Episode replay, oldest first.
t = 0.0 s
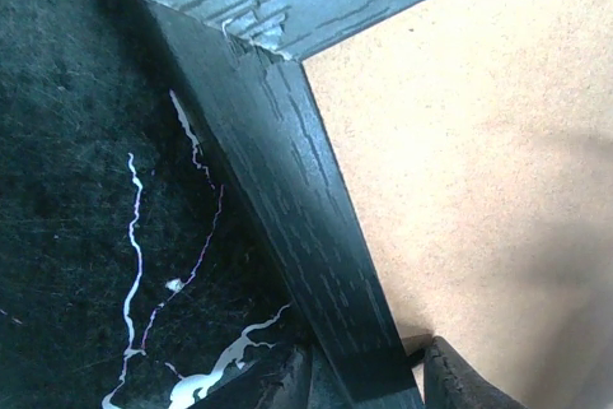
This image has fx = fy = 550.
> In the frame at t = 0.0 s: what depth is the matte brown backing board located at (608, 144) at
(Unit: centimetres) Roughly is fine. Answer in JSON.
{"result_cm": 15}
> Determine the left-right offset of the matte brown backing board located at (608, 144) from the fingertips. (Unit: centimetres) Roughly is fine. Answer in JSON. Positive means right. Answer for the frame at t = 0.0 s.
{"right_cm": 7}
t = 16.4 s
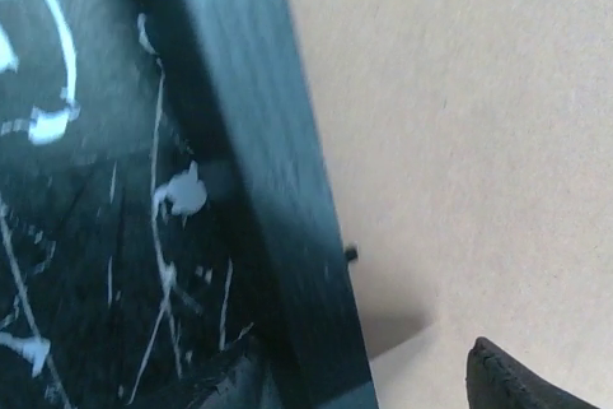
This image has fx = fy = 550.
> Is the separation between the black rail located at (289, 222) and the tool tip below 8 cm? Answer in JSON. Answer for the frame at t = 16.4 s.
{"result": true}
